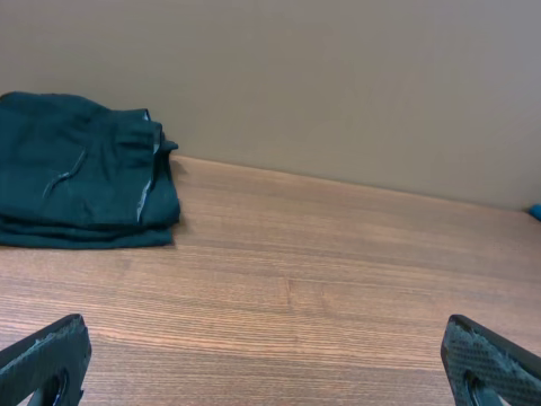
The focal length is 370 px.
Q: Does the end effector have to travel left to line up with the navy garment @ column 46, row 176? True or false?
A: True
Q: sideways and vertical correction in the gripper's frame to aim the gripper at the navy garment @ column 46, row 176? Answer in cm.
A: left 26 / down 8
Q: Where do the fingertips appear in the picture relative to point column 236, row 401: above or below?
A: Above
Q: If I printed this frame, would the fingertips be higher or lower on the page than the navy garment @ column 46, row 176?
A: Lower
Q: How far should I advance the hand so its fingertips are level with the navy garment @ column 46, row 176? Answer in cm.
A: 32
